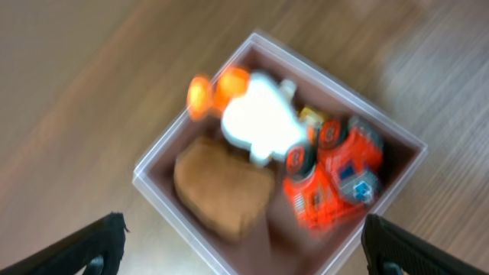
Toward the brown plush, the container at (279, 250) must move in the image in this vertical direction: up.
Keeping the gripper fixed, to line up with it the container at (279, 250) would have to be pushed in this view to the left.
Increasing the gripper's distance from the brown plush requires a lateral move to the right.
